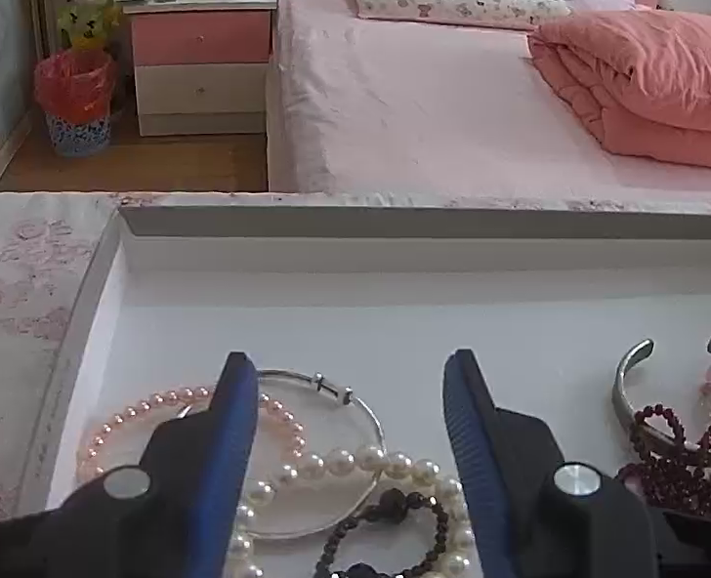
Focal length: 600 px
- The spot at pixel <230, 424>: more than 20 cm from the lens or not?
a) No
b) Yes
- a
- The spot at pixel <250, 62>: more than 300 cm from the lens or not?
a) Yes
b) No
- b
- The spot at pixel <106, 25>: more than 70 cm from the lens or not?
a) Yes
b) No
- a
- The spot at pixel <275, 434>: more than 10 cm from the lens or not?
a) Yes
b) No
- a
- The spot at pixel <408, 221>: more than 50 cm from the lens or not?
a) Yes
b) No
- b
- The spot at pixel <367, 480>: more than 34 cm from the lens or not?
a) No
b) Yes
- a
